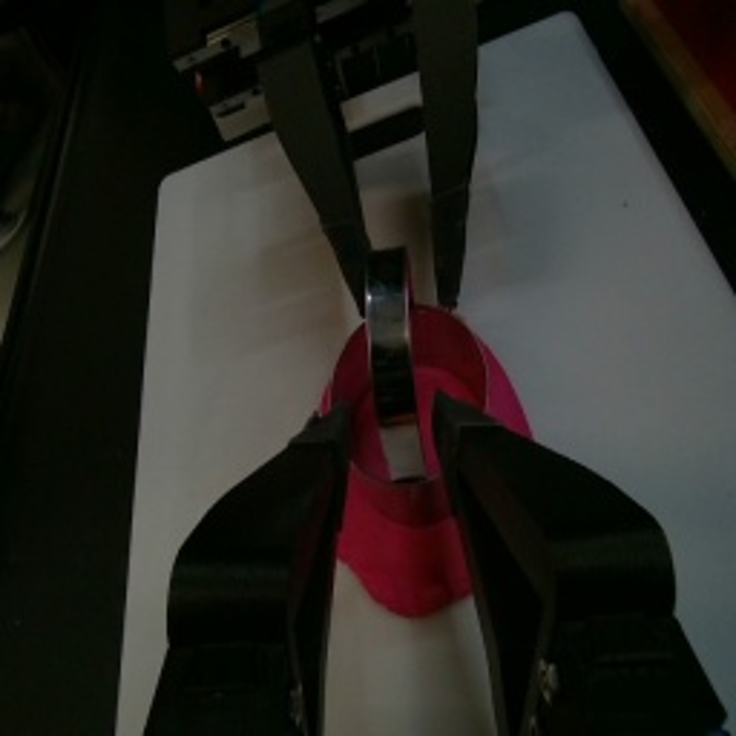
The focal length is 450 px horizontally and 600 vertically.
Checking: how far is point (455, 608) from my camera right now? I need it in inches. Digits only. 6.7
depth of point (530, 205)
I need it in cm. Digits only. 22.9
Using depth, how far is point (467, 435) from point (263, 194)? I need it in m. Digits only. 0.215
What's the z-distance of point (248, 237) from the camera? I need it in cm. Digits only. 27.0
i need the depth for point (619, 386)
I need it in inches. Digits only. 7.3
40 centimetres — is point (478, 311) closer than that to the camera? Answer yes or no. yes
